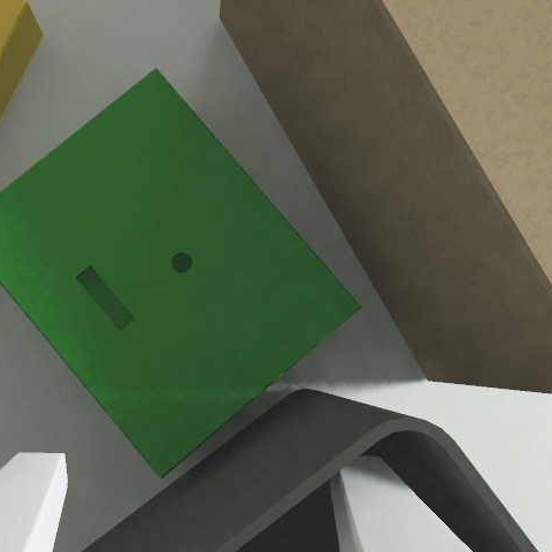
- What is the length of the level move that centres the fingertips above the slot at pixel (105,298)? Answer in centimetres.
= 3.6
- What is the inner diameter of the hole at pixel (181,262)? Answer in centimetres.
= 0.5
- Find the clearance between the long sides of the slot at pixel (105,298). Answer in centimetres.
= 0.4
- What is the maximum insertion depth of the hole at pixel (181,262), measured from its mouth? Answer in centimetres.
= 0.5
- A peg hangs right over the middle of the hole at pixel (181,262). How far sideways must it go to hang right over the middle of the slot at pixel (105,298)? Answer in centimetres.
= 1.8
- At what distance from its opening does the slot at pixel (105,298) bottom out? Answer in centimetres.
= 0.3
